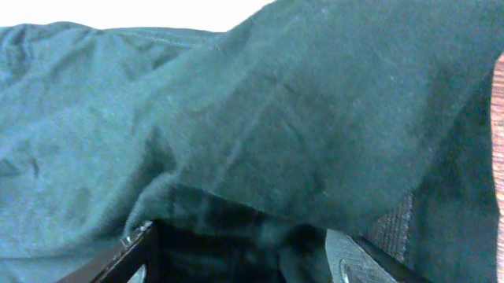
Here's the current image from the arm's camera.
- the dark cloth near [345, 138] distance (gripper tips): 1.9 inches
